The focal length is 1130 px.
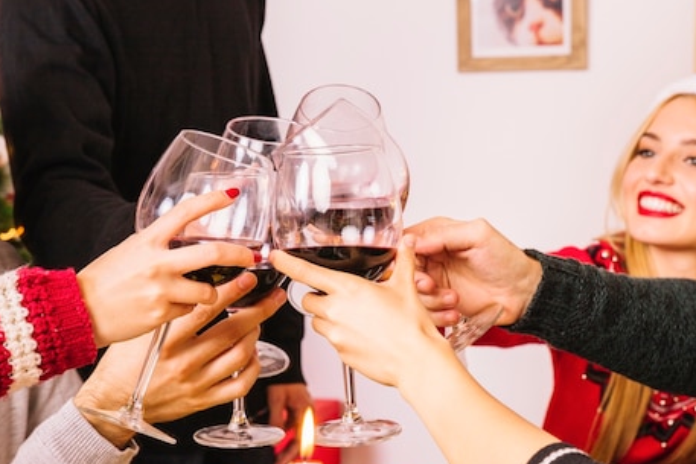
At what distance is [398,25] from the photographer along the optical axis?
3281 mm

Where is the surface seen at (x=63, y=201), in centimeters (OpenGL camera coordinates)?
(-43, 5, -170)

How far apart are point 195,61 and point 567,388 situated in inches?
40.9

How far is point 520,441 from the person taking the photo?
924 mm

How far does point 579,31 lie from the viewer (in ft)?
10.3

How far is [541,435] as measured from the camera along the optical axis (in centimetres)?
93

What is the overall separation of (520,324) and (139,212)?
1.76ft

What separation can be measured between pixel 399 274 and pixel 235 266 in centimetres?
15

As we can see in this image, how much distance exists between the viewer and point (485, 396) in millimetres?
951

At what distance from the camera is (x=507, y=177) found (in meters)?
3.26

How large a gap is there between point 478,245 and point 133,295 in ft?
1.52

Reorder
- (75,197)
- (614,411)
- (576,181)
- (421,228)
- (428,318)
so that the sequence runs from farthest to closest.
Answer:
(576,181), (614,411), (75,197), (421,228), (428,318)

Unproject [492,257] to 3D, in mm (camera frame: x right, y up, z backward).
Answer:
(173, -31, -1362)

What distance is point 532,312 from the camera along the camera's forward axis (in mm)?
1390

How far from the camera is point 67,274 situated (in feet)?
3.60

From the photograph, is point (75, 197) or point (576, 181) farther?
point (576, 181)

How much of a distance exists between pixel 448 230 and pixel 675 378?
384 mm

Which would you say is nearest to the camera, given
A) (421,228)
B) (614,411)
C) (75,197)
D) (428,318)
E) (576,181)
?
(428,318)

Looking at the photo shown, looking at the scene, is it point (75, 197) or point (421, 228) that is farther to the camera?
point (75, 197)

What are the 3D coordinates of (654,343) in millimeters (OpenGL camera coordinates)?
(390, -142, -1458)

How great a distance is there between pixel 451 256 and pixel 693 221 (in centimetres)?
126

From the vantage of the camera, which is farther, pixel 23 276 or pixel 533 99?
pixel 533 99

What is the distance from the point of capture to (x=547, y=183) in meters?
3.24
